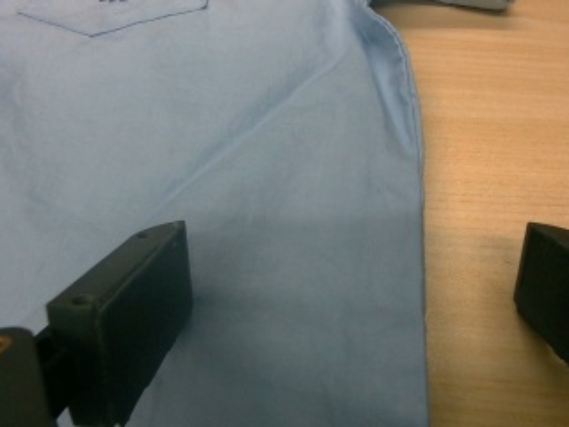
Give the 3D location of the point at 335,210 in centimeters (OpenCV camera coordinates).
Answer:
(1.5, -0.1, 11.1)

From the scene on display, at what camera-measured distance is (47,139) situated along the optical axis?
0.139 metres

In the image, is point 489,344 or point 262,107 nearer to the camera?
point 489,344

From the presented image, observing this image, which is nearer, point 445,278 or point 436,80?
point 445,278

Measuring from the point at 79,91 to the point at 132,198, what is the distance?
5.6 cm

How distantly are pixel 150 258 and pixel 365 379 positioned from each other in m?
0.056

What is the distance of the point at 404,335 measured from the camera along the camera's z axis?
0.093 m

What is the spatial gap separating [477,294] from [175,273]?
0.247 feet

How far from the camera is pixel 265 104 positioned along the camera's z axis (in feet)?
0.448

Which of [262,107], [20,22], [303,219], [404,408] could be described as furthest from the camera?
[20,22]

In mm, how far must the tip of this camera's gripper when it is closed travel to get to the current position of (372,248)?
10

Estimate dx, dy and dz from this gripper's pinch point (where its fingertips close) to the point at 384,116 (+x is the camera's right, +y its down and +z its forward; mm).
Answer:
(14, -38, 12)

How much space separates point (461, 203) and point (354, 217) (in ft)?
0.108

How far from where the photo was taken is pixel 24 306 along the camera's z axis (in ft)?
0.359

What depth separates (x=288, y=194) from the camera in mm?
116

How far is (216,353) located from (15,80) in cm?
13.9

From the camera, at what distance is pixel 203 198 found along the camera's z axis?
0.118m

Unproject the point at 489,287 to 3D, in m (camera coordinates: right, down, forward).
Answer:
(0.055, 0.020, 0.098)

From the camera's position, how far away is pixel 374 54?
5.36 inches

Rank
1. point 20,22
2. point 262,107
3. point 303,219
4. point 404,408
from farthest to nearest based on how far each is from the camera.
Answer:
point 20,22, point 262,107, point 303,219, point 404,408

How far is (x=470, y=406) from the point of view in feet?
0.280

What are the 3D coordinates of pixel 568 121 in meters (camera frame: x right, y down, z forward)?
(0.095, -0.031, 0.121)

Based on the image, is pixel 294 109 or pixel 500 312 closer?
pixel 500 312

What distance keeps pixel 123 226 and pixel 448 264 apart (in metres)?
0.094

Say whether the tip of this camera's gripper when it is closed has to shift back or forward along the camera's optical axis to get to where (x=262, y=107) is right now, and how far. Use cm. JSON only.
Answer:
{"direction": "forward", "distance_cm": 2.5}

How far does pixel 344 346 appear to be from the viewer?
0.094 meters

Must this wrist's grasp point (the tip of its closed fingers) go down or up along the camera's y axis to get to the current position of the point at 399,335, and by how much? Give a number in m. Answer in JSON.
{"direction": "down", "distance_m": 0.024}
